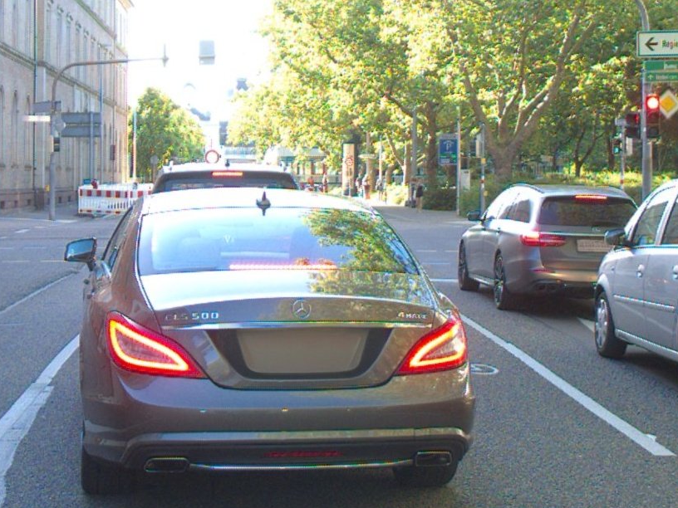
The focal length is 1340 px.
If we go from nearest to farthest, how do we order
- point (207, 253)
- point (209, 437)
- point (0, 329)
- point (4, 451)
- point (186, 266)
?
point (209, 437)
point (186, 266)
point (207, 253)
point (4, 451)
point (0, 329)

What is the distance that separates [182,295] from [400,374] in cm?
98

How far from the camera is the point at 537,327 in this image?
14331 millimetres

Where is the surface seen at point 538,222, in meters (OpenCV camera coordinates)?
(2.32, -0.35, 15.73)

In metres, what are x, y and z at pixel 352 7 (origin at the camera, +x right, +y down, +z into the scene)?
(0.69, -11.64, 65.84)

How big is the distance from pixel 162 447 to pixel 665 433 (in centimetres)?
388

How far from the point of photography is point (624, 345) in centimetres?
1201

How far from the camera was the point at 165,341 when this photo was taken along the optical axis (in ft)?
18.6

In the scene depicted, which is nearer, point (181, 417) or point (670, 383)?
point (181, 417)

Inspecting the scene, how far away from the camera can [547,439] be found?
8.04 m

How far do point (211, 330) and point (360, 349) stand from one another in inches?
25.5

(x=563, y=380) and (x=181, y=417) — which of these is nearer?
(x=181, y=417)

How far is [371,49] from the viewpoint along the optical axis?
65604 mm

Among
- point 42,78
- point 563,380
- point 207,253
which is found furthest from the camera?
point 42,78

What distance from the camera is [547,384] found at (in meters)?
10.2

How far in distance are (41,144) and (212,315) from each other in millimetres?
51806

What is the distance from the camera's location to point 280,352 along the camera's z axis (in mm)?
5749

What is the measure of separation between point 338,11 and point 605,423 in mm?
65579

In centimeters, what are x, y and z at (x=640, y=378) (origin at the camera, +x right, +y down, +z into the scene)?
(239, 93, 1090)

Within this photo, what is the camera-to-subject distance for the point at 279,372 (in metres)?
5.69

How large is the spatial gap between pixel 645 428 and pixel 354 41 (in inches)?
2321

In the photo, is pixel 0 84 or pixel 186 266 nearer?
pixel 186 266

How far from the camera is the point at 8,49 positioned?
159 ft
